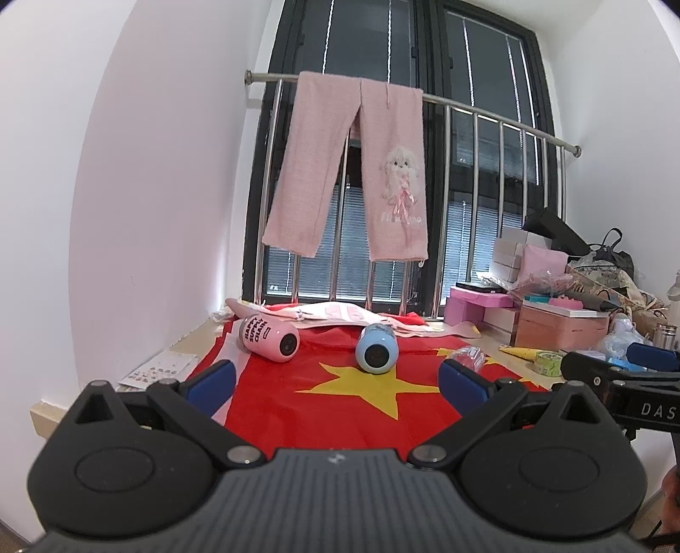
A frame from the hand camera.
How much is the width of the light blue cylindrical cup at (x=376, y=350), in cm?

7.9 centimeters

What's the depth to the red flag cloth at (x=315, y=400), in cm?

Depth: 45.7 centimeters.

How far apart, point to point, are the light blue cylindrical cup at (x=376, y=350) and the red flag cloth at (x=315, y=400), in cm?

16.8 centimeters or so.

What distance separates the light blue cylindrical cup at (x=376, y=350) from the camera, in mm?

I'd say 576 millimeters.

